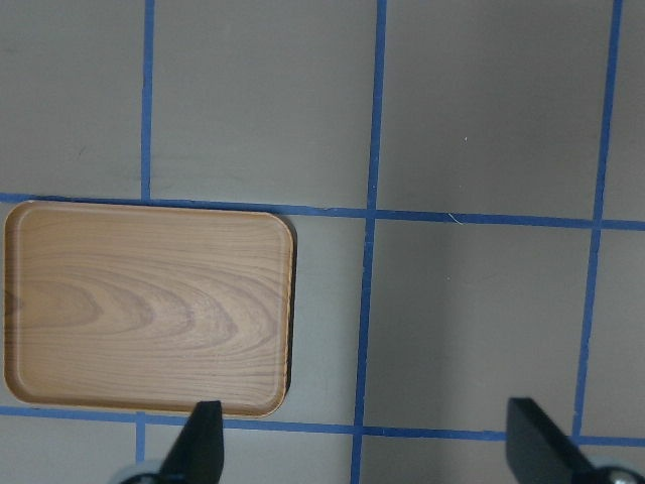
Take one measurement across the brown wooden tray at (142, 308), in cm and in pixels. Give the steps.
Physical span ≈ 22.5 cm
Edge pixels: (141, 409), (151, 206)
Span in pixels = √((151 - 141)² + (409 - 206)²) = 203 px
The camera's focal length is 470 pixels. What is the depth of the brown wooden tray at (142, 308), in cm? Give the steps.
Depth = focal length · physical span / span in pixels = 470 · 22.5 / 203 = 52.1 cm
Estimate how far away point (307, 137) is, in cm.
49.8
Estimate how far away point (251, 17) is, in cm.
48.9
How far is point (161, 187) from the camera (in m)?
0.503
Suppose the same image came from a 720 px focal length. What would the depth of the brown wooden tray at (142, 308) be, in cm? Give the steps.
Depth = focal length · physical span / span in pixels = 720 · 22.5 / 203 = 79.8 cm
